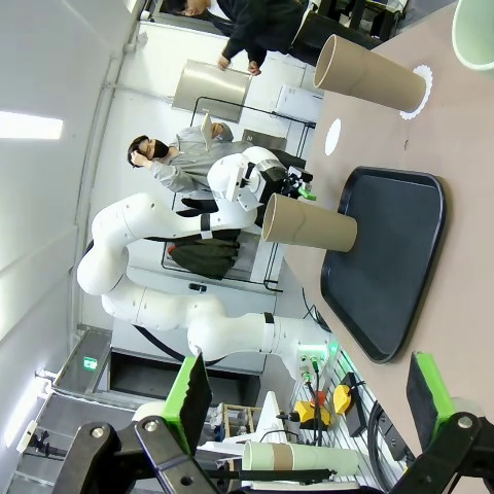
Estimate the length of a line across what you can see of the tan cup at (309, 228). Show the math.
Real size ≈ 7.1 cm
Edge pixels: (307, 245), (313, 205)
Size in pixels = √((313 − 307)² + (245 − 205)²) = 40 px
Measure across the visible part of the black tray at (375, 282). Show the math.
Real size ≈ 26.4 cm
Edge pixels: (357, 342), (403, 172)
Size in pixels = √((403 − 357)² + (342 − 172)²) = 176 px
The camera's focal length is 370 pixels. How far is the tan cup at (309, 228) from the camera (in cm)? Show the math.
Distance = focal length × real size / size in pixels = 370 × 7.1 / 40 = 65.7 cm
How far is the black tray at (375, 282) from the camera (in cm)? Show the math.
Distance = focal length × real size / size in pixels = 370 × 26.4 / 176 = 55.5 cm
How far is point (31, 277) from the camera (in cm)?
274.4
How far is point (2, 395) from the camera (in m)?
2.371
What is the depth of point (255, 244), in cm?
460.0
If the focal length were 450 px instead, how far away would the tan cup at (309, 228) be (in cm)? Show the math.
Distance = focal length × real size / size in pixels = 450 × 7.1 / 40 = 79.9 cm
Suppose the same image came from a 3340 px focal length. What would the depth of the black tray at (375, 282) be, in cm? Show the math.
Distance = focal length × real size / size in pixels = 3340 × 26.4 / 176 = 501.0 cm
